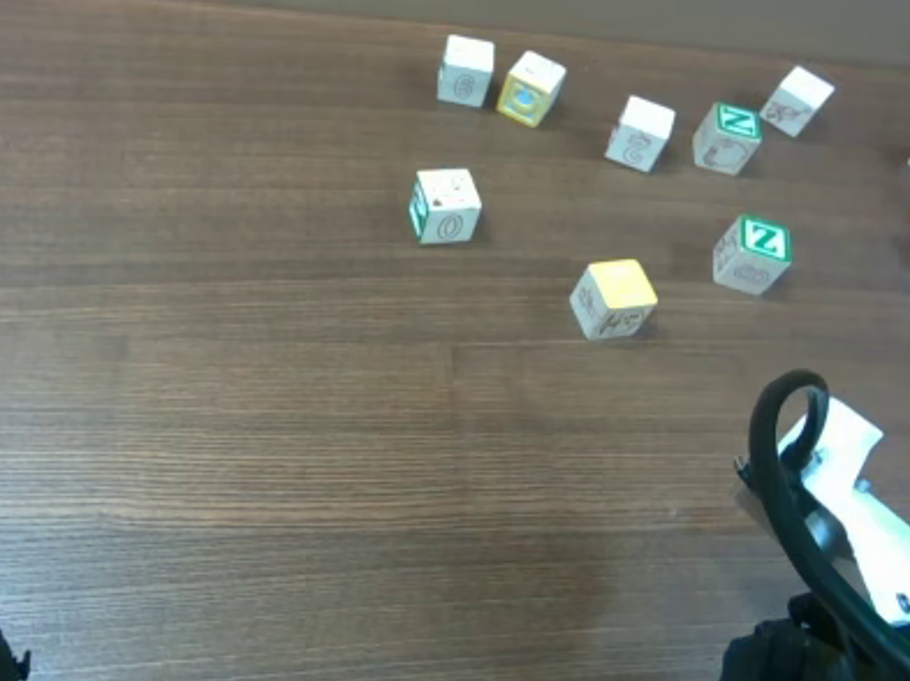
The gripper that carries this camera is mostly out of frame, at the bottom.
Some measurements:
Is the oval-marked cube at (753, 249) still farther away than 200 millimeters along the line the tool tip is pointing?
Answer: Yes
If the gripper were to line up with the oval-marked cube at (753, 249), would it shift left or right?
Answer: right
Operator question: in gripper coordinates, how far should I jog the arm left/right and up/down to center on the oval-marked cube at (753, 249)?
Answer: 210 millimeters to the right / 38 millimeters down
